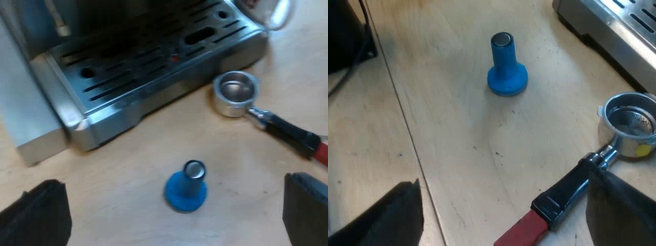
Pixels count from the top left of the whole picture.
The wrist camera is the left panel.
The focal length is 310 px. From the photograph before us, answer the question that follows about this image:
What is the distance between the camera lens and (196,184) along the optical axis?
326 mm

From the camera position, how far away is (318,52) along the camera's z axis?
1.743 feet

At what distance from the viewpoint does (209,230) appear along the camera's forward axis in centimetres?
36.0

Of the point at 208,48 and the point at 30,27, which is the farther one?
the point at 208,48

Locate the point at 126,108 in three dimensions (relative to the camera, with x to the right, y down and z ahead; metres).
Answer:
(-0.050, -0.026, 0.372)

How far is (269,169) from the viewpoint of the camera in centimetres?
40.9

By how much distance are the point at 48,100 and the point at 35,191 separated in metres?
0.30

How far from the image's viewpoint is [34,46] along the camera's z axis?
38.7 centimetres

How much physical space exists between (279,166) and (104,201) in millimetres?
229

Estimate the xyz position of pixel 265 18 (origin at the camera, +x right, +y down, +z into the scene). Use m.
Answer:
(0.163, -0.189, 0.524)

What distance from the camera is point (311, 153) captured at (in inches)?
15.71

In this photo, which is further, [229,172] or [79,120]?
[229,172]

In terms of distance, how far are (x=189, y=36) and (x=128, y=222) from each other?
10.46 inches

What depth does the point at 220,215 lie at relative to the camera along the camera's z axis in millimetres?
371

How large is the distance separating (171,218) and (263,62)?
0.30m

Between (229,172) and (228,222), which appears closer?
(228,222)

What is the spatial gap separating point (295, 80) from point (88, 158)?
33.8cm

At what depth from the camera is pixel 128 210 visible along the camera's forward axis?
0.36 m

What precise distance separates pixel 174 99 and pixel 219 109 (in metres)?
0.07

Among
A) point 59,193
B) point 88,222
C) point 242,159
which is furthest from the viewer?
point 242,159

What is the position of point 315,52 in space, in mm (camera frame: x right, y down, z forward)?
(248, -133, 530)

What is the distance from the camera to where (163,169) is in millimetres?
394

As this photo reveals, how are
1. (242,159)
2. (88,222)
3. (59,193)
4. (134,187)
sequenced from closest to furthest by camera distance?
(59,193) < (88,222) < (134,187) < (242,159)
